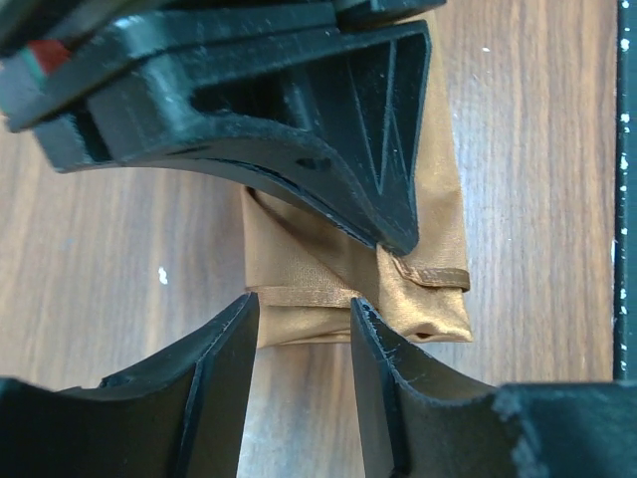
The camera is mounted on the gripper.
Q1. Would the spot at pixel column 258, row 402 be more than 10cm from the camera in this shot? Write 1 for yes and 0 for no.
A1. 1

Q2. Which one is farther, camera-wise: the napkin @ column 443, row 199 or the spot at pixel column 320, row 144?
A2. napkin @ column 443, row 199

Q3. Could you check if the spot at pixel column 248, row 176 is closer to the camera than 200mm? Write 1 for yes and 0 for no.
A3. 1

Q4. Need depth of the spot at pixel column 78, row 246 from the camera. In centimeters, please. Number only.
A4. 19.8

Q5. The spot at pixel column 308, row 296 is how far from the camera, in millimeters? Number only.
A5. 174

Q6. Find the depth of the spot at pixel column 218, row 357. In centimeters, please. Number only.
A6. 8.9

